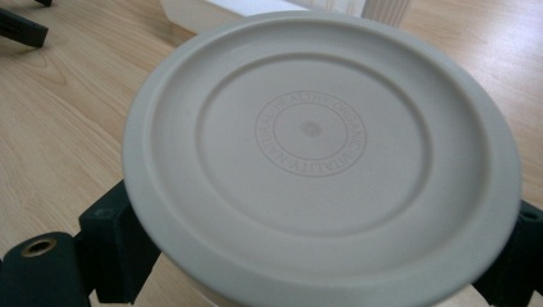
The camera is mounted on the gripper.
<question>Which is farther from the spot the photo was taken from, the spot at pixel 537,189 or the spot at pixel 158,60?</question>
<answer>The spot at pixel 158,60</answer>
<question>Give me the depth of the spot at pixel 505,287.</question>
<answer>~67 mm</answer>
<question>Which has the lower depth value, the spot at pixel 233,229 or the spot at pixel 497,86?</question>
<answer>The spot at pixel 233,229</answer>
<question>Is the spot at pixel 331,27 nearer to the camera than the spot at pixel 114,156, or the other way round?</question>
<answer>The spot at pixel 331,27</answer>
